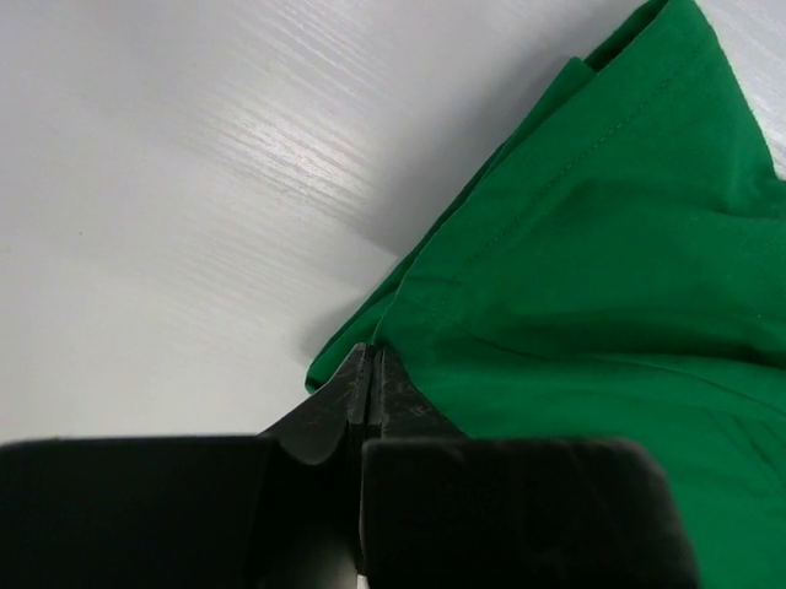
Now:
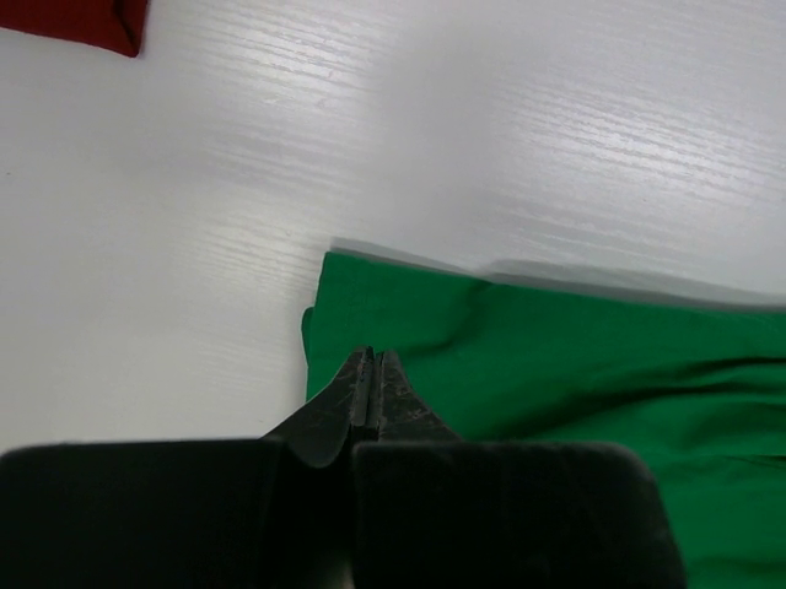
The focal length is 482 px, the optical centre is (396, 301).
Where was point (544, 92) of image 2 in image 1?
out of view
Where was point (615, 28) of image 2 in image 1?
out of view
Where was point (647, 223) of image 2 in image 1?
out of view
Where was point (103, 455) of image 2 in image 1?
on the gripper
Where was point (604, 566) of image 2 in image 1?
on the gripper
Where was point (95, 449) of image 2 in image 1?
on the gripper
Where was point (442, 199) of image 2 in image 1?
out of view
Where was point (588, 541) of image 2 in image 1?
on the gripper
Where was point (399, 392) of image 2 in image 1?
on the gripper
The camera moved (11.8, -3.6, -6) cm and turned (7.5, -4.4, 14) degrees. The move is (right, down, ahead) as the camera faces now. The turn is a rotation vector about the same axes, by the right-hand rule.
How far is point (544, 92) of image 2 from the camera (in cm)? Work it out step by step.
Match in image 1: out of view, so can't triangulate
Depth by eye ~ 19.1 cm
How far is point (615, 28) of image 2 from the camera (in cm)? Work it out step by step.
Match in image 1: out of view, so can't triangulate
Depth by eye ~ 18.1 cm
